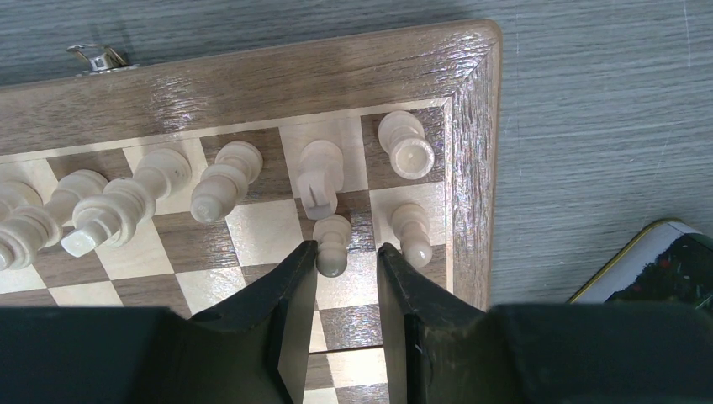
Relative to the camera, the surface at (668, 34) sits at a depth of 15 centimeters.
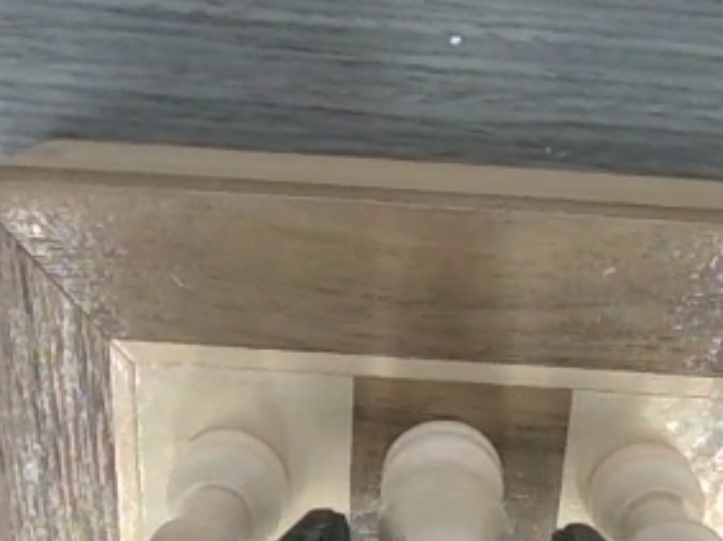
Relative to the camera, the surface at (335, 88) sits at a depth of 17 centimeters.
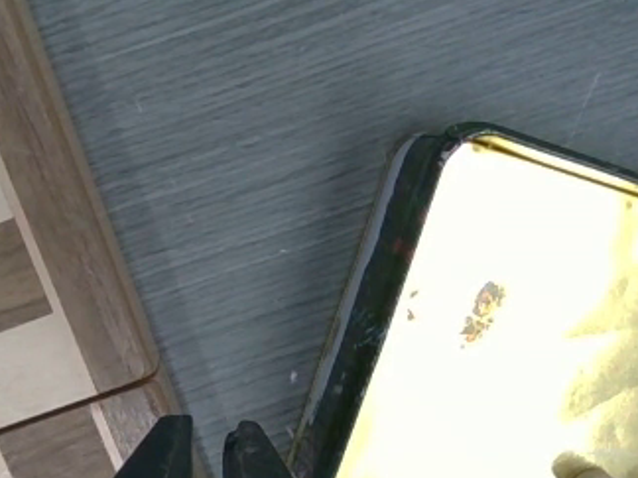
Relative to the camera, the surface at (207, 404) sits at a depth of 28 centimeters.
